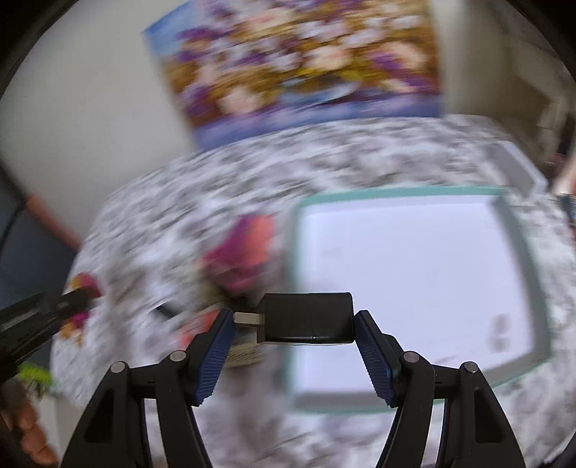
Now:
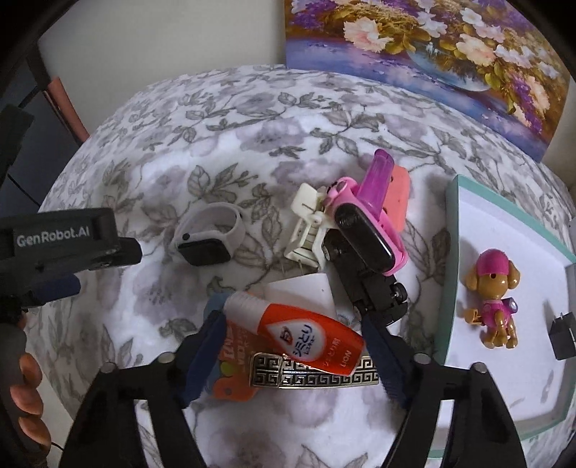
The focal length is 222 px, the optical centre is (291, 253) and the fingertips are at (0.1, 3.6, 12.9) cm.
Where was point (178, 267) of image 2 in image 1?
[157, 325]
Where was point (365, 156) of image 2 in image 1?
[247, 216]
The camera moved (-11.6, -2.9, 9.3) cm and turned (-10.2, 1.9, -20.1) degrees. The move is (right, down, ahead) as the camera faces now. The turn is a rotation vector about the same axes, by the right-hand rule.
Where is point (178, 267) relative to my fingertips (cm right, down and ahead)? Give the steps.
In image 1: (157, 325)
Lens distortion: too large to triangulate
Depth ≈ 16.6 cm
Right of the camera ≈ -9.3 cm
Down from the camera ≈ 1.1 cm
Offset = (right, down, depth) - fingertips = (-9.3, 1.1, 16.6) - (0.1, 3.6, 12.9) = (-9.4, -2.5, 3.7) cm
If I closed now, would that point be between the fingertips? no
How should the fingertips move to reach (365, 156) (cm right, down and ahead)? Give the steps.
In image 1: (247, 216)
Lens distortion: too large to triangulate
Depth ≈ 20.1 cm
Right of the camera ≈ 7.4 cm
Down from the camera ≈ -9.8 cm
Offset = (right, down, depth) - fingertips = (7.4, -9.8, 20.1) - (0.1, 3.6, 12.9) = (7.3, -13.4, 7.2) cm
If I closed now, would that point be between the fingertips? no
